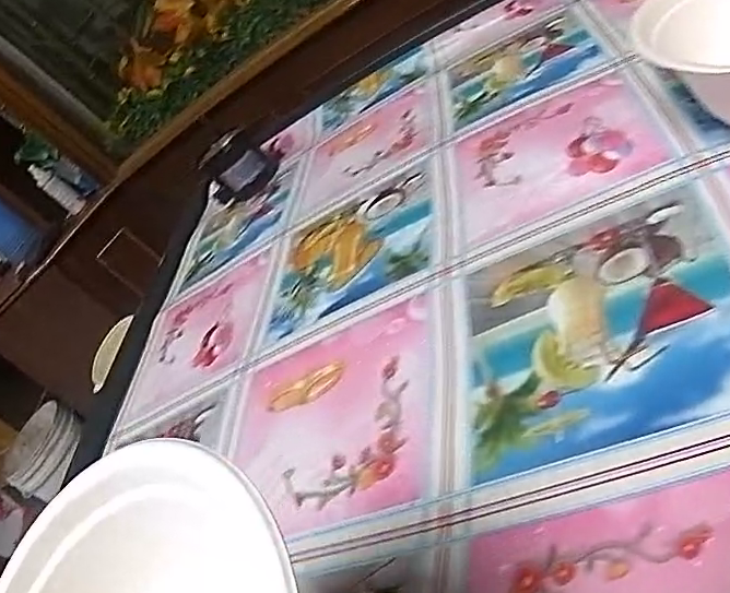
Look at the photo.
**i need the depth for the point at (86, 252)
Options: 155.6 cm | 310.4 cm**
155.6 cm

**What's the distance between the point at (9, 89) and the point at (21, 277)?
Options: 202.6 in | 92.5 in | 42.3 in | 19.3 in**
19.3 in

